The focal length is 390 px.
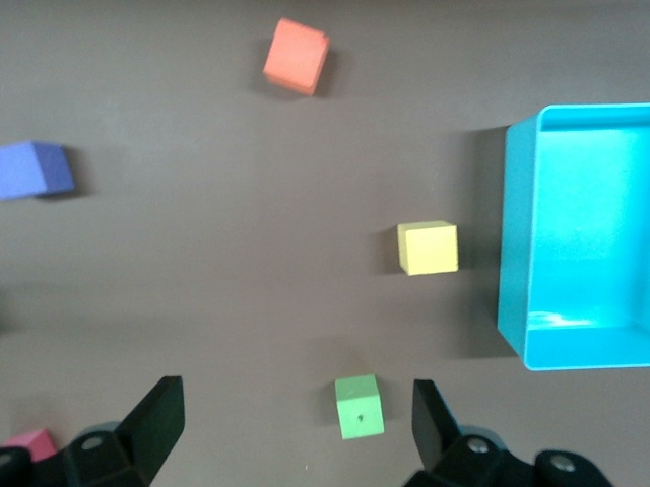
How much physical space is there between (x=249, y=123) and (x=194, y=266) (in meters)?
0.216

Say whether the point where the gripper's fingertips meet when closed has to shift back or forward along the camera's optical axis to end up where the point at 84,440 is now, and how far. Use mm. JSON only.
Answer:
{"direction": "back", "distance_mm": 59}

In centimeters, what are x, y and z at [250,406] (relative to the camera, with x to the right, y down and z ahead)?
(-12.0, 25.0, 60.7)

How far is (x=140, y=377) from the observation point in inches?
23.44

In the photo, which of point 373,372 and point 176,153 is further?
point 373,372

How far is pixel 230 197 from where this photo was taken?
21.57 inches

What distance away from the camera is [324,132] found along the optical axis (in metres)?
0.534

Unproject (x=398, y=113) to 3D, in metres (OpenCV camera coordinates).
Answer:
(0.096, -0.179, 0.531)

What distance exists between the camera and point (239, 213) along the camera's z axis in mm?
552

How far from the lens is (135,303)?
1.884ft

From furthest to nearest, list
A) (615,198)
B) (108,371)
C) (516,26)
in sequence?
(108,371), (615,198), (516,26)

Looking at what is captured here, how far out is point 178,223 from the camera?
55.3 cm

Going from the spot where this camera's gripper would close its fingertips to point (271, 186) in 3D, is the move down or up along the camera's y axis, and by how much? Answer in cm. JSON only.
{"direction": "up", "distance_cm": 14.2}

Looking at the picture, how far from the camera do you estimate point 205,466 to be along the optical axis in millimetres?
625

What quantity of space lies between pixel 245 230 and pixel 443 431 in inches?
18.64

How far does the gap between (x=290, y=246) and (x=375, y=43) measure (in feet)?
0.968

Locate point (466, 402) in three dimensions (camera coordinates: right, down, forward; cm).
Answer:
(21.7, 24.6, 61.1)

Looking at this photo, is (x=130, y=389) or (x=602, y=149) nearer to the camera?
(x=602, y=149)

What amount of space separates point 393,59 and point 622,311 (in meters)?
0.498

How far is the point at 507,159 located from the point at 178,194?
1.494 feet

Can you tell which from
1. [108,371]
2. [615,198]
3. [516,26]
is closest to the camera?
[516,26]

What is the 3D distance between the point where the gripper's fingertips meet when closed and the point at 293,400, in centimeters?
48.0

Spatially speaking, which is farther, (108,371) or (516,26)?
(108,371)

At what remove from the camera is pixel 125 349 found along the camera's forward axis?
587 millimetres

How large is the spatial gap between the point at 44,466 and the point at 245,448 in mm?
584

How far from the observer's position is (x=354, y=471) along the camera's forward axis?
2.068 ft

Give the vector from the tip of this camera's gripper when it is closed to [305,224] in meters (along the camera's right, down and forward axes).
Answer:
(-0.021, -0.089, 0.393)
